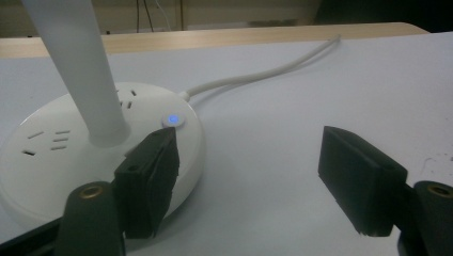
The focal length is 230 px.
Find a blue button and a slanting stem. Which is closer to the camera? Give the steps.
Blue button: pixel (172, 117), depth ≈ 15.6 cm
Slanting stem: pixel (80, 64), depth ≈ 10.1 cm
Depths: 10.1 < 15.6
Closer: slanting stem
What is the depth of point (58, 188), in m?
0.12
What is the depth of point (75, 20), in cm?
9.0
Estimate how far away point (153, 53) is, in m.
0.27
